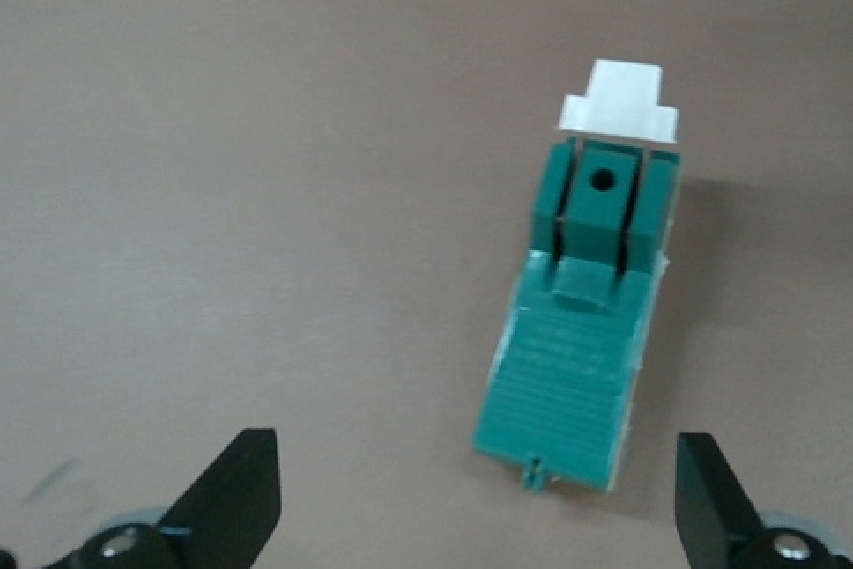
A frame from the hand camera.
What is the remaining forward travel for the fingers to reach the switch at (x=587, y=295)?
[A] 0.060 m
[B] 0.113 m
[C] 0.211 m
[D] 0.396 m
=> [A]
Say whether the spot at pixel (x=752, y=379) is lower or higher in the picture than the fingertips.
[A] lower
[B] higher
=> [B]
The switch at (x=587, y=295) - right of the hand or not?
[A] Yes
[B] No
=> [A]
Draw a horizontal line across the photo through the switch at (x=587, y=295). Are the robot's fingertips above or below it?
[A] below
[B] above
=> [A]
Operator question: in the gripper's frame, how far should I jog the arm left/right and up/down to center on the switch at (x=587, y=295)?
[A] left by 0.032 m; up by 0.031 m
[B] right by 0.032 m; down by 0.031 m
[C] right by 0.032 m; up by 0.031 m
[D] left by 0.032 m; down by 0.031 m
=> [C]
